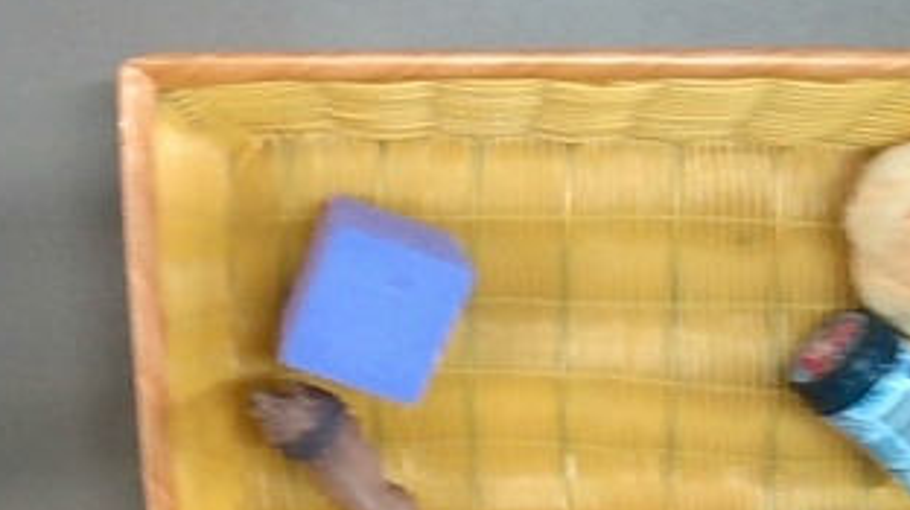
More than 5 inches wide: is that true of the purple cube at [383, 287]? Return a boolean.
false
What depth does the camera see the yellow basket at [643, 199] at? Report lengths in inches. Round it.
about 20 inches
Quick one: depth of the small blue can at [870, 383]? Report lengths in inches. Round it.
about 19 inches
